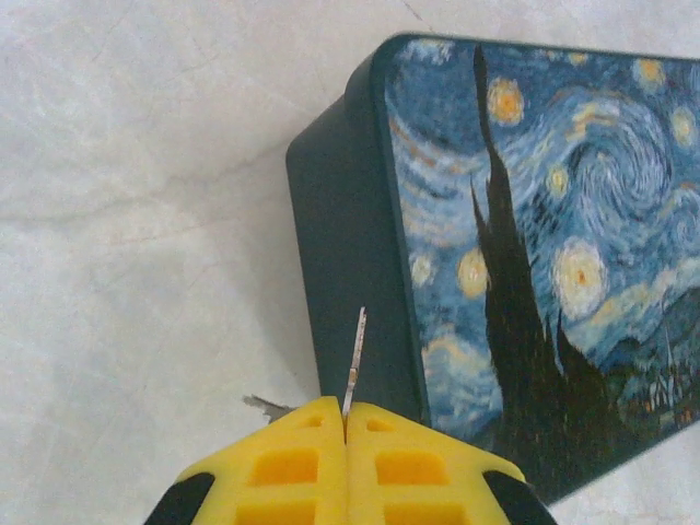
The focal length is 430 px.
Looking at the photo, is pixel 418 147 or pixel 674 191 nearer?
pixel 418 147

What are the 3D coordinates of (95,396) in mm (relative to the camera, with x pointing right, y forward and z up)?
(-80, 137, -43)

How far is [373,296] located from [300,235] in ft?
0.191

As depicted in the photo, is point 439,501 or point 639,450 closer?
point 439,501

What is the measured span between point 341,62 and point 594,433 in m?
0.162

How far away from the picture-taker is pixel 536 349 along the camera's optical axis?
11.6 cm

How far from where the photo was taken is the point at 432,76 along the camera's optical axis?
10.4cm

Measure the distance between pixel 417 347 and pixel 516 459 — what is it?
0.146 ft

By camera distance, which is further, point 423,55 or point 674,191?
point 674,191

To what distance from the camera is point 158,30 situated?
5.82 inches

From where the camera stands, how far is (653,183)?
14.1 cm

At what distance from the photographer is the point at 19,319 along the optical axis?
0.129m

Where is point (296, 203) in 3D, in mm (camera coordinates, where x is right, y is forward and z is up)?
(-17, 158, 22)

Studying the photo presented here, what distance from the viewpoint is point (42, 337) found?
5.16 inches

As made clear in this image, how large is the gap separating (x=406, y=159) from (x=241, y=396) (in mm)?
105

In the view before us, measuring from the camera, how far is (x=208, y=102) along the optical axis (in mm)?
155

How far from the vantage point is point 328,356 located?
0.153m
